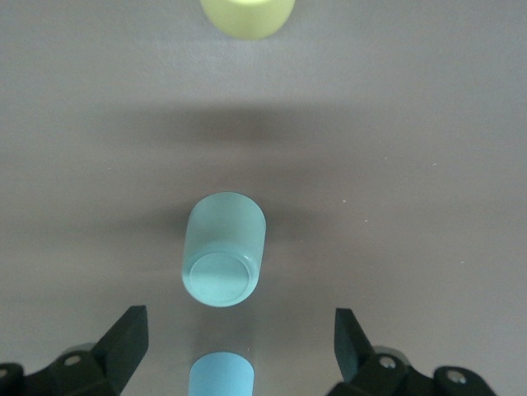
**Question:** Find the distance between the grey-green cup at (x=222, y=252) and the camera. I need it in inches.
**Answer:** The scene depth at the grey-green cup at (x=222, y=252) is 8.8 in.

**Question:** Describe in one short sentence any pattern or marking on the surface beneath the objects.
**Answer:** It is plain grey with soft dark shadows and a few tiny pale specks.

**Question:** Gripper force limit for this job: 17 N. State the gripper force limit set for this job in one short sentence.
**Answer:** The gripper force limit is 17 N.

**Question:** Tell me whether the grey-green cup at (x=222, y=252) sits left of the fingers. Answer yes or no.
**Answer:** Yes.

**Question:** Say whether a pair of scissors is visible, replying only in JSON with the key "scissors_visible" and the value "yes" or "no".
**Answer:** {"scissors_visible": "no"}

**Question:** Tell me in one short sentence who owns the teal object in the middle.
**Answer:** I can't tell from the photo who owns it.

